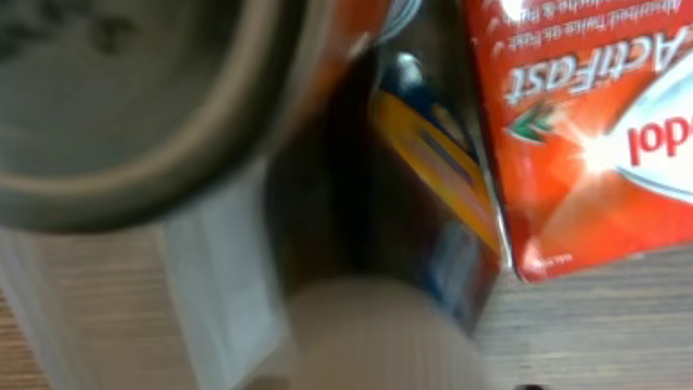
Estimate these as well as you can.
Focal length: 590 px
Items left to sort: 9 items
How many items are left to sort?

There are 9 items left to sort.

distance from camera to the spot at pixel (516,78)?

4.9in

Could you work out the distance between the spot at pixel (681,250) and the red box located at (645,74)?

3.0in

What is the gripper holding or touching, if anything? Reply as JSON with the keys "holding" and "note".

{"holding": "unclear", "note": "The view is too blurry to tell whether the dark object in the middle is being held or touched."}

Say the depth of the red box located at (645,74).

4.8in

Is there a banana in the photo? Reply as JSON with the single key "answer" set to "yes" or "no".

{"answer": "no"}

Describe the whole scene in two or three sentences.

A close-up view shows a red medicine box with white lettering at the upper right, lying on a greyish wood-grain surface. A large, blurry grey round object fills the upper left, and a dark object with a yellow-orange strip near it sits in the middle. Much of the picture is out of focus, including a pale rounded shape at the bottom.

